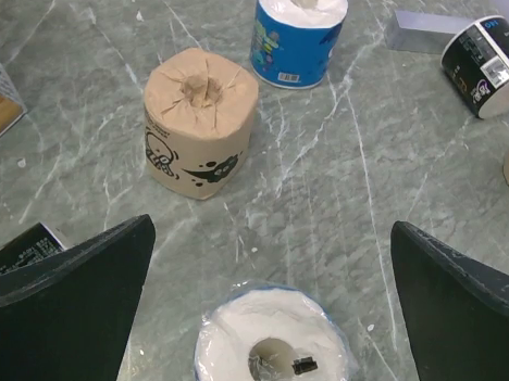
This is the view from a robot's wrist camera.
**How far is the blue roll at pixel <301, 2> from my fingertips?**
41.4 centimeters.

